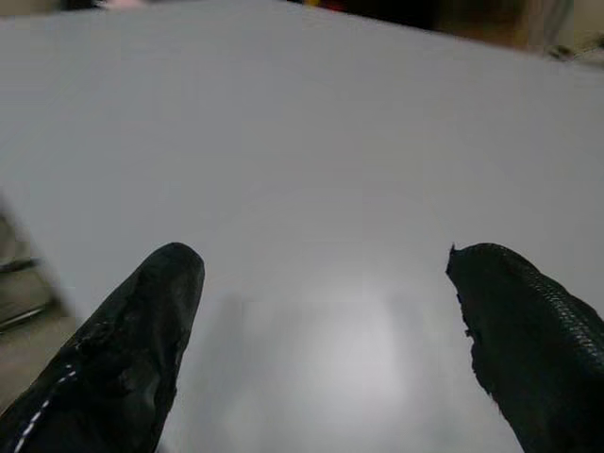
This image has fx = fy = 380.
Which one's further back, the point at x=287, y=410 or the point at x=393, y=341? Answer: point at x=393, y=341
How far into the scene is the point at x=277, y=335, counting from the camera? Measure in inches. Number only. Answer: 6.6
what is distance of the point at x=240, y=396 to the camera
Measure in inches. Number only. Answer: 5.7
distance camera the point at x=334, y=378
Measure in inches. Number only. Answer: 6.1
